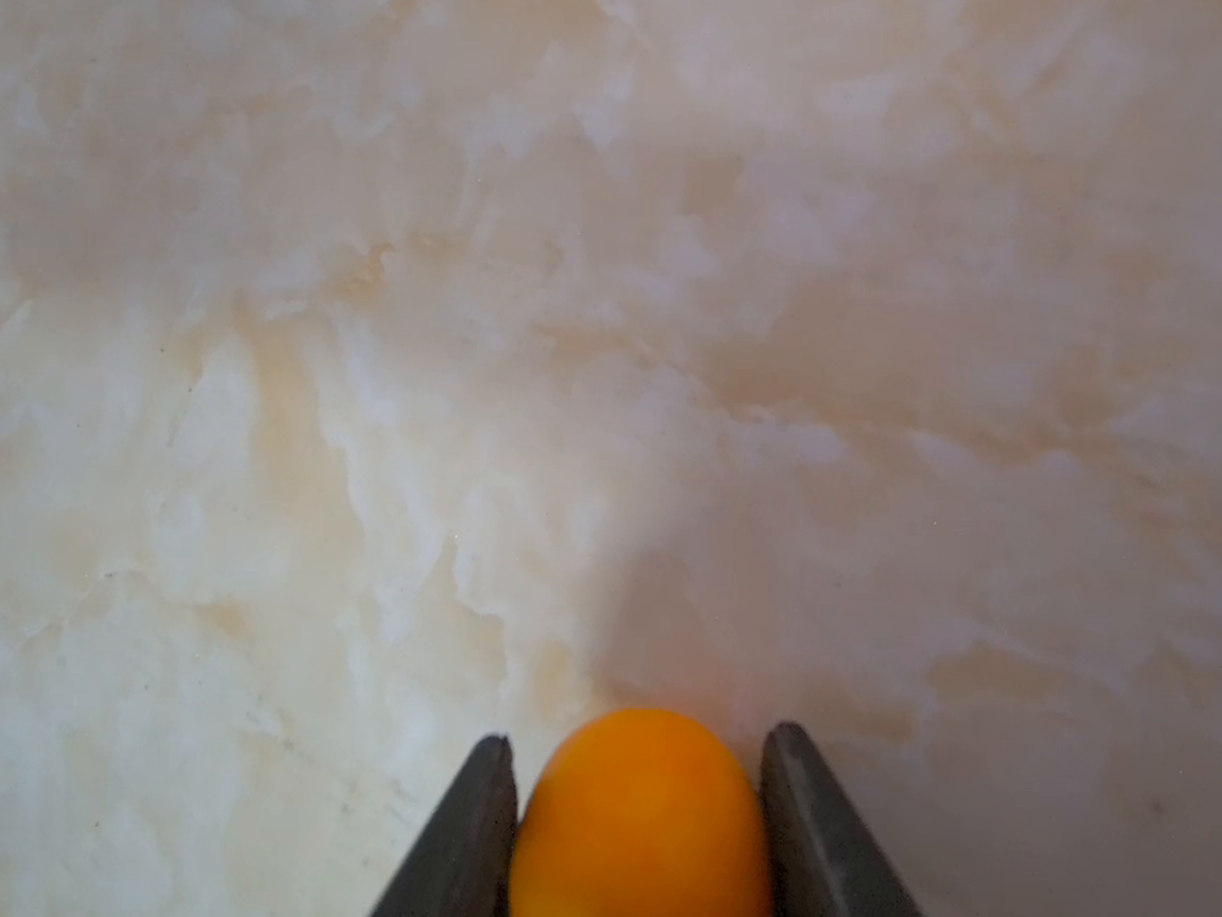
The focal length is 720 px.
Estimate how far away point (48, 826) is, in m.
0.166
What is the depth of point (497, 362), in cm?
12.9
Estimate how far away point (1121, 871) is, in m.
0.081
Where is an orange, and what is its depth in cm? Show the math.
Position in the image: (641, 893)
Edges: (512, 868), (766, 868)
Apparent span = 766 - 512 = 254 px
Real span: about 2.9 cm
Distance = focal length * real span / apparent span = 720 * 2.9 / 254 = 8.2 cm
